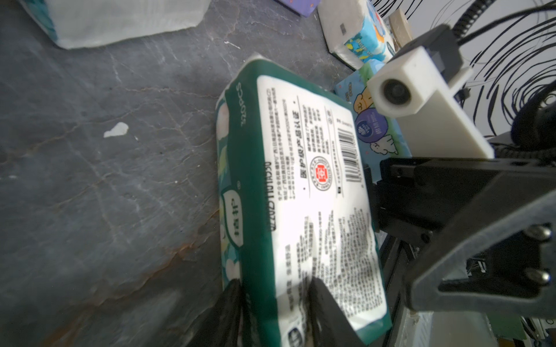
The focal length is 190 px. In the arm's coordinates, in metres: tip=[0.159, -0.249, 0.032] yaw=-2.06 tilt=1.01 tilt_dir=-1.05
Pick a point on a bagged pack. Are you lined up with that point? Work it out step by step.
Bagged pack: at (296, 222)
Spot straight below the gripper: (276, 285)
Gap right in the picture: about -0.003 m
Gap up in the picture: about 0.027 m
Picture right, in the arm's axes = (cos(yaw), sin(yaw)) = (cos(-2.06), sin(-2.06)) = (-0.470, -0.883)
Picture up, in the arm's axes = (-sin(yaw), cos(yaw)) = (0.883, -0.470)
Move = gap right * picture right + gap up * picture up = -0.003 * (-0.470, -0.883) + 0.027 * (0.883, -0.470) = (0.025, -0.010) m
New position = tip + move = (0.159, -0.249) + (0.025, -0.010) = (0.184, -0.259) m
Length of the move = sqrt(0.025^2 + (-0.010)^2) = 0.027 m
Lined up (within 0.02 m)? 0.027 >= 0.02, so no
